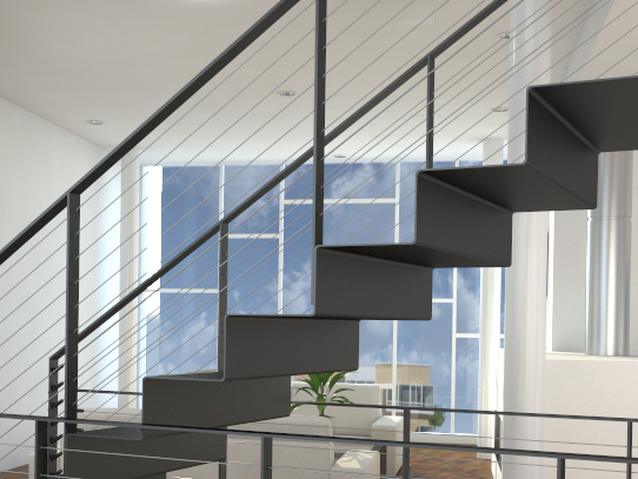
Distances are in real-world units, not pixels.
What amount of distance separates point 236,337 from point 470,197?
733mm

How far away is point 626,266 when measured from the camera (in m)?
5.61

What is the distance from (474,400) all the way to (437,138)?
234 cm

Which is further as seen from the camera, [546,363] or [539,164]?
[546,363]

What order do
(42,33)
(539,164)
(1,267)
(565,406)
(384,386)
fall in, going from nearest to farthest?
(539,164) → (565,406) → (42,33) → (1,267) → (384,386)

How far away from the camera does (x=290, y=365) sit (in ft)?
9.68

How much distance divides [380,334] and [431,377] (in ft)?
1.85

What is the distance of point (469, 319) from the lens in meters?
9.03

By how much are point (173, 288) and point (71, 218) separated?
21.5 ft

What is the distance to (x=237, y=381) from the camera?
317 centimetres

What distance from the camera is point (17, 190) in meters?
6.81

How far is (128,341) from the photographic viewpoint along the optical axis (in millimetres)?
8304

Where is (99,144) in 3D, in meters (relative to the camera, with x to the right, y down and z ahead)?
(-1.75, -0.76, 8.30)

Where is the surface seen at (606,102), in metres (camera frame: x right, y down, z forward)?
(0.66, -0.31, 2.52)

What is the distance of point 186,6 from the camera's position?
4.78 meters

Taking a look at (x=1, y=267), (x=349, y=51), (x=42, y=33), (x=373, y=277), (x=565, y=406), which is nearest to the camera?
(x=373, y=277)

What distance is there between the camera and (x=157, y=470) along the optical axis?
3188 mm

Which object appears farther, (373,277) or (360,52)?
(360,52)

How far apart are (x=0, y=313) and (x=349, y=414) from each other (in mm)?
2475

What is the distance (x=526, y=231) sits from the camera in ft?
12.9

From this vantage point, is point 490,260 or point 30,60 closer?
point 490,260

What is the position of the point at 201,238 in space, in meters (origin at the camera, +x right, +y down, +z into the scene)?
(-0.41, 0.00, 3.65)

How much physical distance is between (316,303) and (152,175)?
7168mm
